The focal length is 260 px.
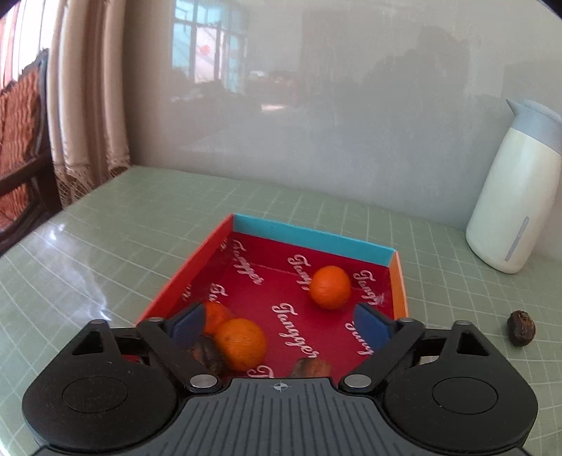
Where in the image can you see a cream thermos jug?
(509, 196)

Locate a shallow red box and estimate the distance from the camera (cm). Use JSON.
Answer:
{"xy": [309, 239], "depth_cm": 25.1}

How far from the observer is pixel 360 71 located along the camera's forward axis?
34.4 centimetres

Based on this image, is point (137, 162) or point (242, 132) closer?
point (242, 132)

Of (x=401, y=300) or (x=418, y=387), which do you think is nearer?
(x=418, y=387)

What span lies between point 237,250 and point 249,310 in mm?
73

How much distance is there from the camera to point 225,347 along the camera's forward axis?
0.539ft

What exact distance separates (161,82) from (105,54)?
15.8cm

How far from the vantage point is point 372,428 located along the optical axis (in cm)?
4.3

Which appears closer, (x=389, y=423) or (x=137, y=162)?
(x=389, y=423)

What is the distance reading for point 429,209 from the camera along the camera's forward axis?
1.390 ft

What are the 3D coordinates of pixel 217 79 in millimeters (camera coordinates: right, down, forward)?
(-118, -309, 417)

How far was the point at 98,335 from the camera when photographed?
75mm

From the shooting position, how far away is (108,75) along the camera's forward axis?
0.386 meters

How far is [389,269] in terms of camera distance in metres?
0.234

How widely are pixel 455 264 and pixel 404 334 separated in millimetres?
309

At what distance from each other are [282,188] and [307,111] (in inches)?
5.69

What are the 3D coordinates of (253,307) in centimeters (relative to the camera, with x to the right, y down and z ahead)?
(-2.5, 6.0, 23.4)

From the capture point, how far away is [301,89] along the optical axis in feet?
1.278
